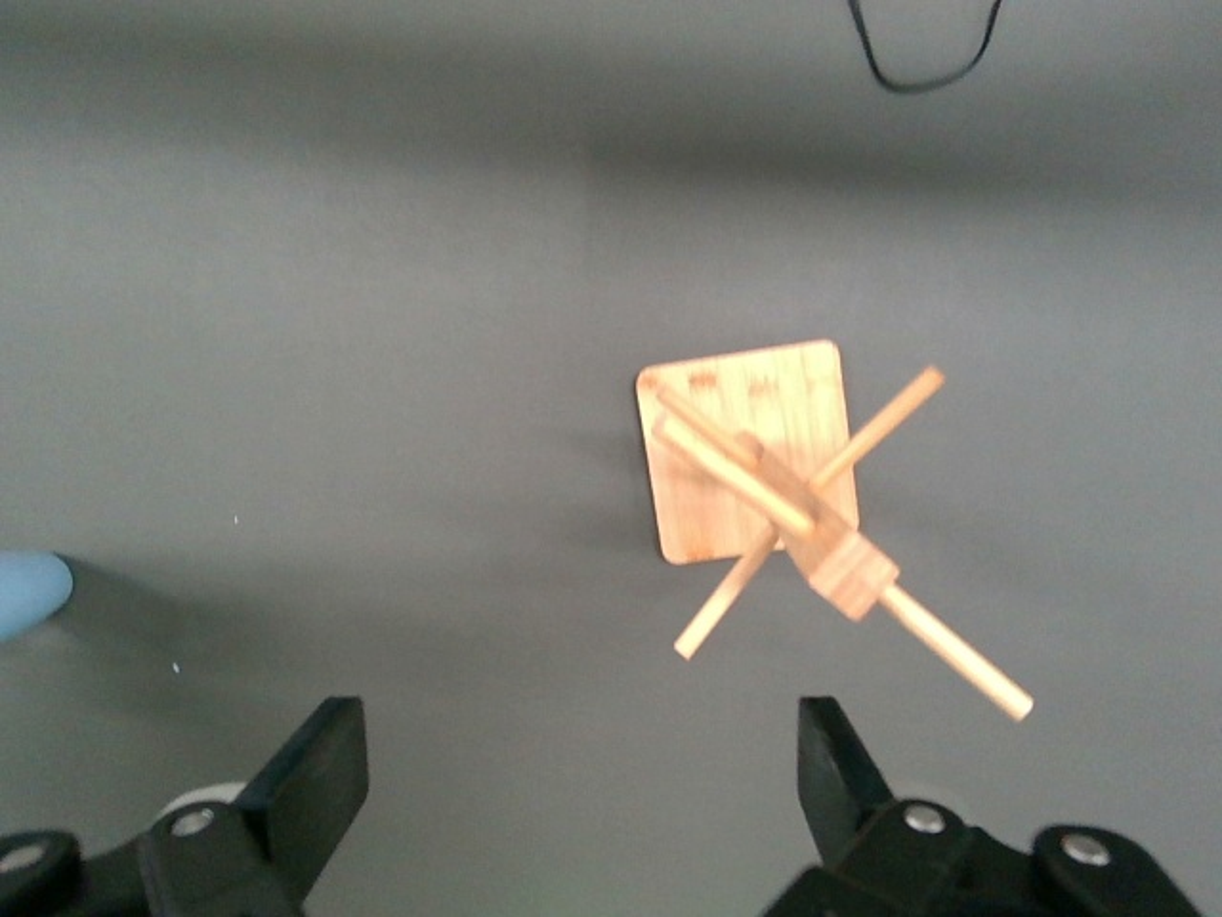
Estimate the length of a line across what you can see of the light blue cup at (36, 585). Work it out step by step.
True size ~ 6.0 cm
Opposite edges: (36, 553), (36, 623)
Apparent size = 623 - 553 = 70 px
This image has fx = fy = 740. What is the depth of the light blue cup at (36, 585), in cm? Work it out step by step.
Distance = focal length * true size / apparent size = 740 * 6.0 / 70 = 63.4 cm
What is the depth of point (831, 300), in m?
0.578
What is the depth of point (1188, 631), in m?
0.593
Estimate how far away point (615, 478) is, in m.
0.607
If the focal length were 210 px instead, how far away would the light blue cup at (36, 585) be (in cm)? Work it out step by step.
Distance = focal length * true size / apparent size = 210 * 6.0 / 70 = 18.0 cm
